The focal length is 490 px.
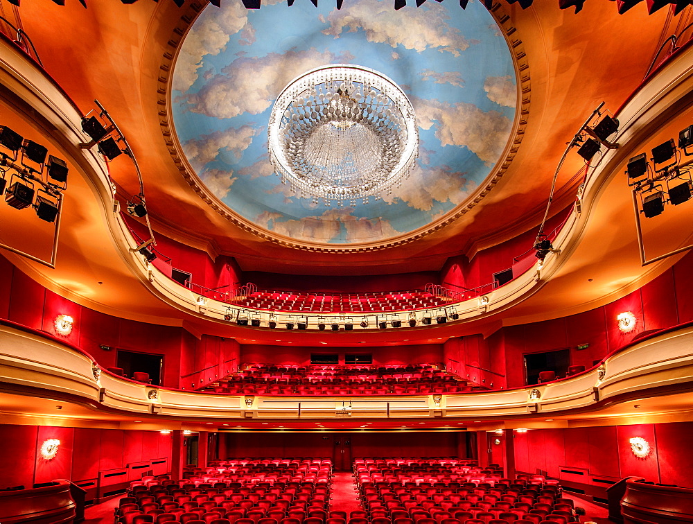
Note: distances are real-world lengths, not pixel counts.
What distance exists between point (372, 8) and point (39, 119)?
865cm

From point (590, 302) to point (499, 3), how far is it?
29.1 feet

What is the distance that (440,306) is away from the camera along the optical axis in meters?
18.5

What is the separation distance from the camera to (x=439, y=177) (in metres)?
16.9

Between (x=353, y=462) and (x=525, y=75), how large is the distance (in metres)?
14.4

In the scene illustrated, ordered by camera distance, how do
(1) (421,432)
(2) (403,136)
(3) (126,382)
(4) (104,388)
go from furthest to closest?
(1) (421,432)
(2) (403,136)
(3) (126,382)
(4) (104,388)

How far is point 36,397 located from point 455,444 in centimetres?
1531

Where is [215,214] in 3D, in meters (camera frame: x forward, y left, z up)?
(16.95, 4.55, 1.64)

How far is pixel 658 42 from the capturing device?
9656 mm

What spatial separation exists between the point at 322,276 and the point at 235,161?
9.34 metres

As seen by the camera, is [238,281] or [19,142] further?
[238,281]

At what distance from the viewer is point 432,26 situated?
489 inches

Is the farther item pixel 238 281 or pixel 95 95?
pixel 238 281

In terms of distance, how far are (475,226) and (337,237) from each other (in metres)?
5.68

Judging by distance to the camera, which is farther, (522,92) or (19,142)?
(522,92)

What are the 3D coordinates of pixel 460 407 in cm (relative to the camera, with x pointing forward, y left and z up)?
(1419, -330, -420)

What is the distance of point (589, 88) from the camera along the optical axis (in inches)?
433

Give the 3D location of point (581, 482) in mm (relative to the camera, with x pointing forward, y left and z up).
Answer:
(13062, -6255, -5867)

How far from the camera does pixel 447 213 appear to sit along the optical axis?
57.1ft

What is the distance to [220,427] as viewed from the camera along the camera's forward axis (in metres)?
16.2

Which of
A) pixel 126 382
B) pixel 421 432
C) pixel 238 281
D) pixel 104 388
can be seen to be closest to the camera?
pixel 104 388

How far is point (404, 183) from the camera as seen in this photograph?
17578mm

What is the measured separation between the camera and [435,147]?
1595 cm
